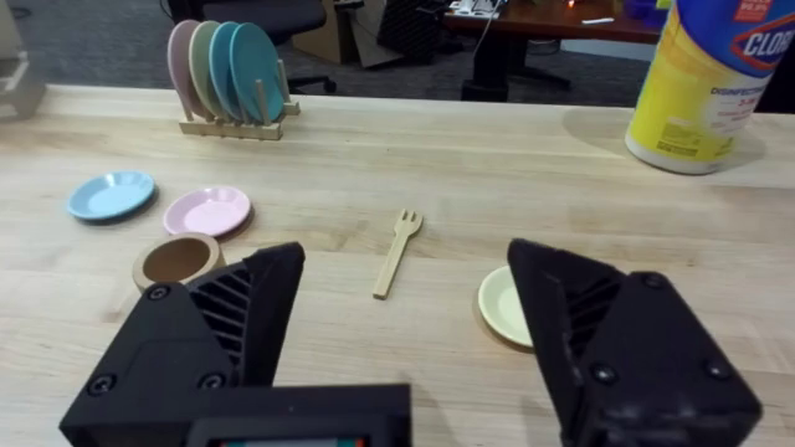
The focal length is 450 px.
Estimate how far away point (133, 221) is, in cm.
43.7
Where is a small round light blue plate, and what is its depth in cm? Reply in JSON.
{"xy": [117, 191], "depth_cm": 46.8}
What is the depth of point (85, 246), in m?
0.411
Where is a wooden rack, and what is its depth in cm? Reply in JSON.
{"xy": [219, 126], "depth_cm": 55.5}
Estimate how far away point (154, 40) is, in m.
3.407
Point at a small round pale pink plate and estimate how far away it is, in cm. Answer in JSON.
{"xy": [211, 210], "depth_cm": 44.2}
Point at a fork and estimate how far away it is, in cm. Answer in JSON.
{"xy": [410, 219], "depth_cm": 43.3}
